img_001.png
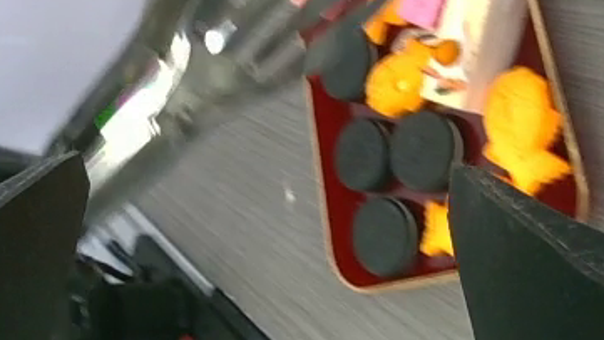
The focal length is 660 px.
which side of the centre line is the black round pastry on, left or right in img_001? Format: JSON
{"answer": "right"}
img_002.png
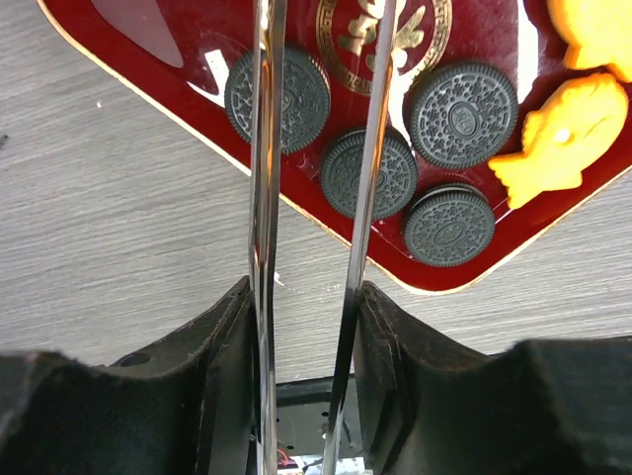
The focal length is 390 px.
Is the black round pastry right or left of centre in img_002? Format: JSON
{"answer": "right"}
